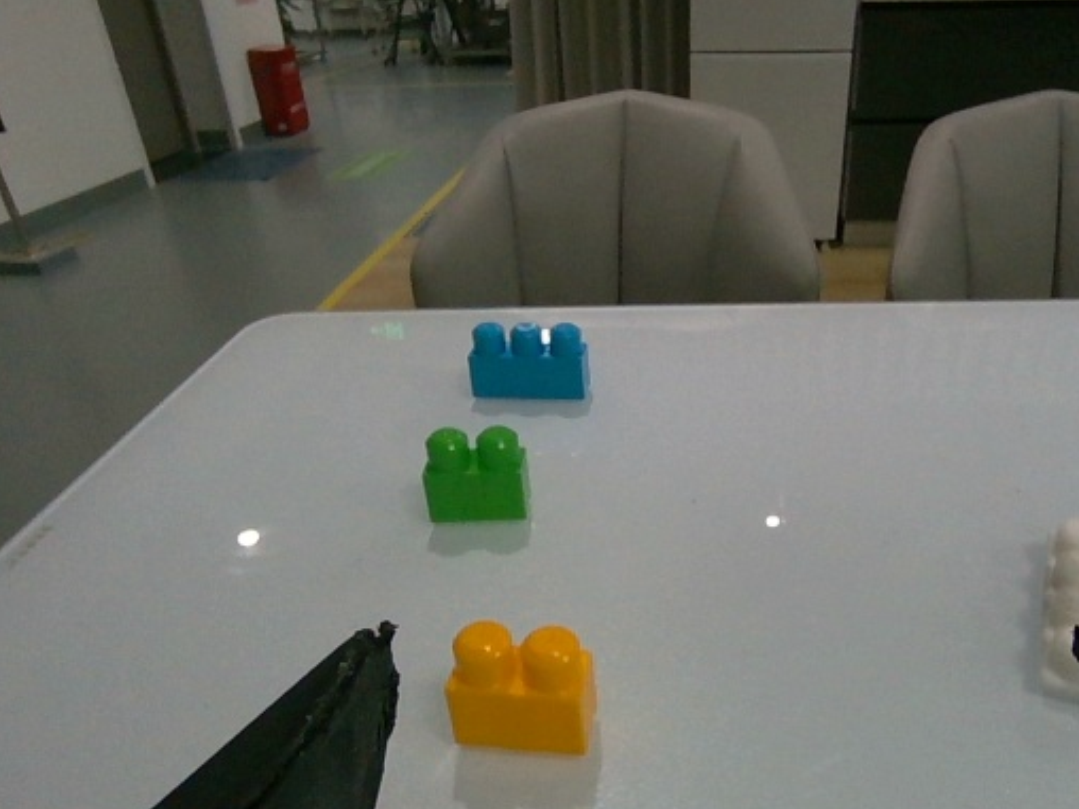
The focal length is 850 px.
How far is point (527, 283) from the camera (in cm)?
105.0
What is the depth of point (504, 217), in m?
1.02
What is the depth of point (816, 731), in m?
0.41
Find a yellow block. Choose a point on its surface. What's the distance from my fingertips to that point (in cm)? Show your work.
Where the fingertips would meet: at (713, 615), depth ≈ 10.2 cm
Yellow block: at (521, 689), depth ≈ 37.7 cm
Forward = object depth − fingertip depth = 37.7 − 10.2 = 27.5 cm
Right of the fingertips ≈ -6.1 cm
Down from the fingertips ≈ 9.1 cm
Straight-line distance = √(forward² + right² + down²) = √(27.5² + (-6.1)² + 9.1²) = 29.6 cm
